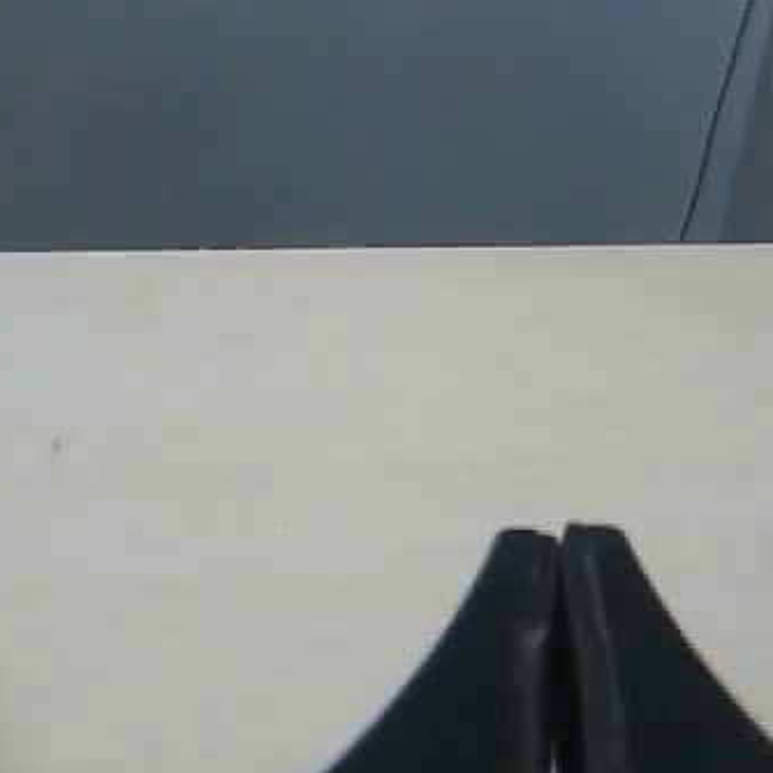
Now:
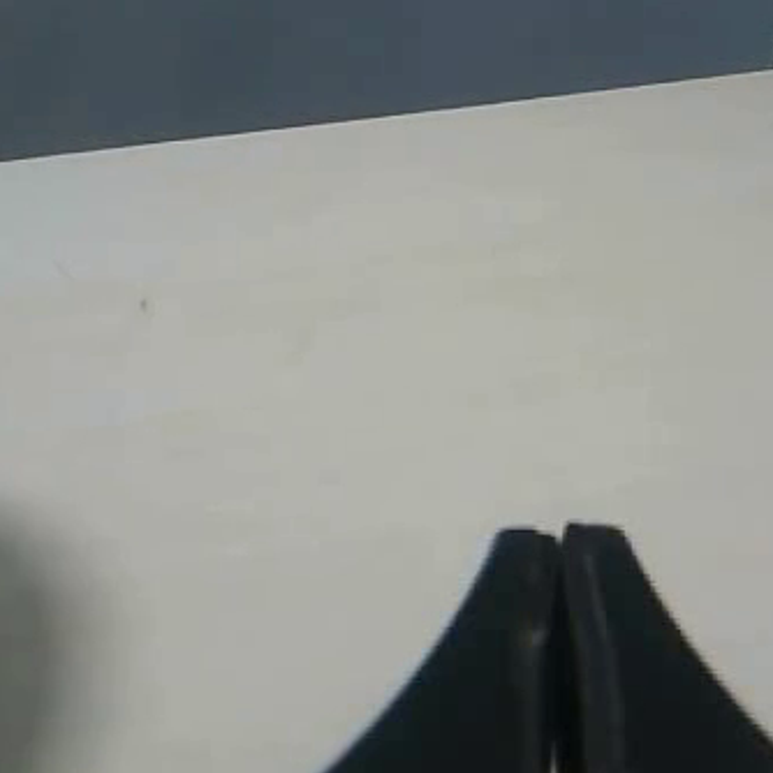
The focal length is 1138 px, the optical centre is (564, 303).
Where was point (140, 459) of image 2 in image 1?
[36, 635]
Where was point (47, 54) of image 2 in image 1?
out of view
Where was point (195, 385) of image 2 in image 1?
[99, 552]
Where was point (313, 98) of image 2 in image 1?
[242, 181]
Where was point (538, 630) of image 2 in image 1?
on the gripper
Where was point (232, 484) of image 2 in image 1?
[125, 675]
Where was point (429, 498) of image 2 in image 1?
[315, 710]
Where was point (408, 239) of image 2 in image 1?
[323, 401]
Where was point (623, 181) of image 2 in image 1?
[535, 358]
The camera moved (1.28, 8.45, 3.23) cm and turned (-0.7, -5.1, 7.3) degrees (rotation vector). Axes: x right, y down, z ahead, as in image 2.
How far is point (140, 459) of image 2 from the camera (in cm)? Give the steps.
Match in image 1: (36, 635)
Lens distortion: small
Corrected for the turn = (36, 635) rotated by (0.7, 5.1, -7.3) degrees = (199, 664)
Shift in y = 664 - 459 = 205 px
Pixels from centre = 664 - 303 = 361 px
Depth = (focal length × move down - pixels from centre × move ahead) / shift = (1138 × 8.45 - 361 × 3.23) / 205 = (9616.1 - 1166.03) / 205 = 8450.07 / 205 = 41.2 cm
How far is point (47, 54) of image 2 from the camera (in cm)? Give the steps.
Match in image 1: out of view, so can't triangulate
Depth ≈ 86.4 cm
